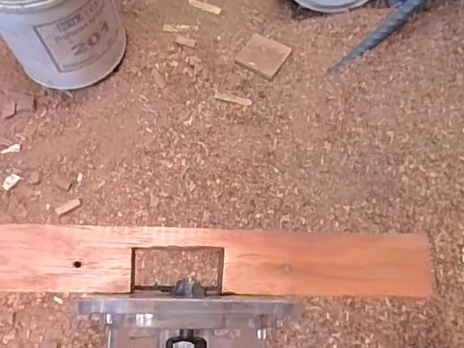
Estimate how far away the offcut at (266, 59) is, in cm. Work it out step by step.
Edge pixels: (244, 45), (282, 65)
True span ≈ 6.9 cm
Span in pixels = √((282 − 244)² + (65 − 45)²) = 43 px
Focal length ≈ 470 px
Distance from the camera = focal length × true span / span in pixels = 470 × 6.9 / 43 = 75.4 cm
